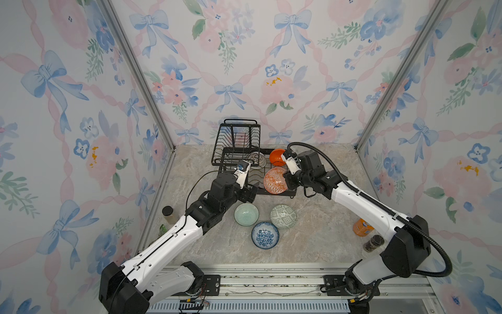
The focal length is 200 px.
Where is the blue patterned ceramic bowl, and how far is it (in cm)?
(265, 235), 87.1 cm
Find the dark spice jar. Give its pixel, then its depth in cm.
(372, 244), 78.6 cm
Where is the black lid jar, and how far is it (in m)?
(167, 211), 0.846 m
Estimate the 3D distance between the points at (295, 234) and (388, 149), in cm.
65.7
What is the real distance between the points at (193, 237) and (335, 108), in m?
0.968
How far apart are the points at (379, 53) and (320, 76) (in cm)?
25.3
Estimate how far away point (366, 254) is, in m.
0.833
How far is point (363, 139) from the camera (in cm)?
119.5
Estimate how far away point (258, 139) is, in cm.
91.6
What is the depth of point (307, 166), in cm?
64.0
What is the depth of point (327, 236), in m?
0.878
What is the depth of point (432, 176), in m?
0.755
